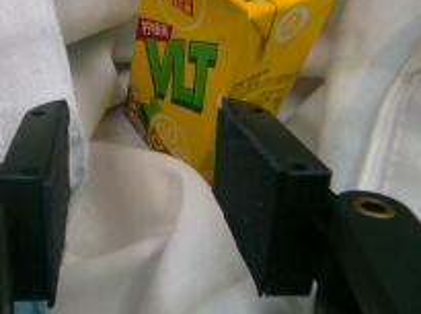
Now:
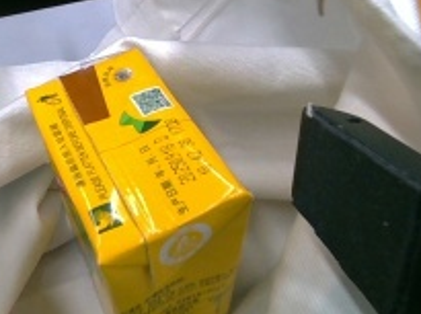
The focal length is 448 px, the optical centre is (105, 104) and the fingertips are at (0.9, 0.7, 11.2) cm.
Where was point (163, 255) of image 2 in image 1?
[278, 29]
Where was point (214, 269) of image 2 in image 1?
[288, 67]
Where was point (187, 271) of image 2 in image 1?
[277, 61]
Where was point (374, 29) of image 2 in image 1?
out of view
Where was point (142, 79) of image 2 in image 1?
out of view
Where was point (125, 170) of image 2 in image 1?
out of view
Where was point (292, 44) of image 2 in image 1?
out of view
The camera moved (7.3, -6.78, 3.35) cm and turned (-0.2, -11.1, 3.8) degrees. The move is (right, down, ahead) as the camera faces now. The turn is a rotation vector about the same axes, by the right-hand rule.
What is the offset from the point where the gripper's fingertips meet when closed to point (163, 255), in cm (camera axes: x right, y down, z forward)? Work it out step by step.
Match in image 1: (278, 29)
Lens distortion: small
Without the rotation = (278, 29) rotated by (0.2, 11.1, -3.8) degrees = (381, 4)
Parallax in y = 4 - 255 = -251 px
Pixels from centre = 4 - 104 = -100 px
Depth = (focal length × move down - pixels from centre × move ahead) / parallax = (448 × (-6.78) - (-100) × 3.35) / (-251) = (-3037.44 - (-335)) / (-251) = -2702.44 / (-251) = 10.8 cm
Right of the camera = (x - centre x) × depth / focal length = (163 - 105) × 10.8 / 448 = 1.4 cm
Down from the camera = (y - centre y) × depth / focal length = (255 - 104) × 10.8 / 448 = 3.6 cm
From the fingertips = (right, down, depth) - fingertips = (1.4, 3.6, 10.8) - (0.9, 0.7, 11.2) = (0.5, 2.9, -0.4) cm
If I closed now, would that point be between the fingertips? no
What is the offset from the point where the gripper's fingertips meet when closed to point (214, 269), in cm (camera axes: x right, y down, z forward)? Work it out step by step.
Match in image 1: (288, 67)
Lens distortion: small
Without the rotation = (288, 67) rotated by (0.2, 11.1, -3.8) degrees = (396, 45)
Parallax in y = 45 - 269 = -224 px
Pixels from centre = 45 - 104 = -59 px
Depth = (focal length × move down - pixels from centre × move ahead) / parallax = (448 × (-6.78) - (-59) × 3.35) / (-224) = (-3037.44 - (-197.65)) / (-224) = -2839.79 / (-224) = 12.7 cm
Right of the camera = (x - centre x) × depth / focal length = (214 - 105) × 12.7 / 448 = 3.1 cm
Down from the camera = (y - centre y) × depth / focal length = (269 - 104) × 12.7 / 448 = 4.7 cm
From the fingertips = (right, down, depth) - fingertips = (3.1, 4.7, 12.7) - (0.9, 0.7, 11.2) = (2.2, 4.0, 1.5) cm
If I closed now, would that point be between the fingertips? no
